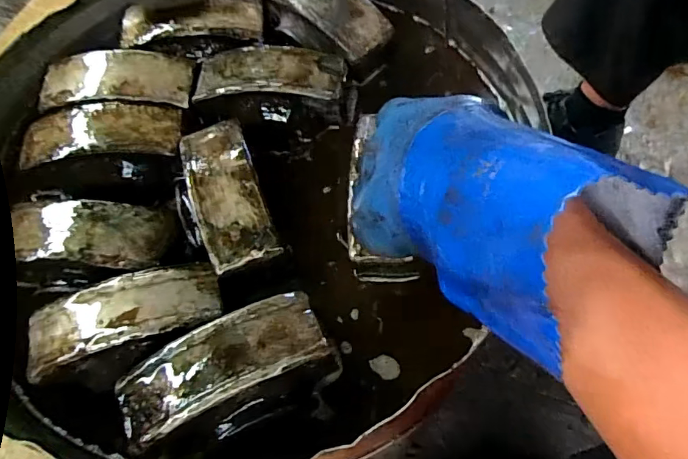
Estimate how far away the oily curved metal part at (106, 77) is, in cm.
50.5
